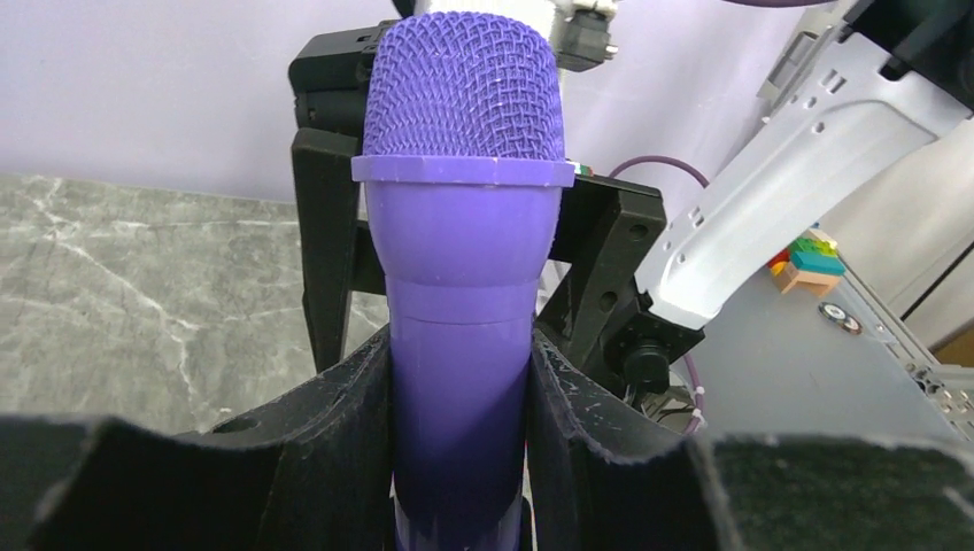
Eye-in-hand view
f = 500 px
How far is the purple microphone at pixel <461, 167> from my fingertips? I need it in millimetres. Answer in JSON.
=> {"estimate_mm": 71}
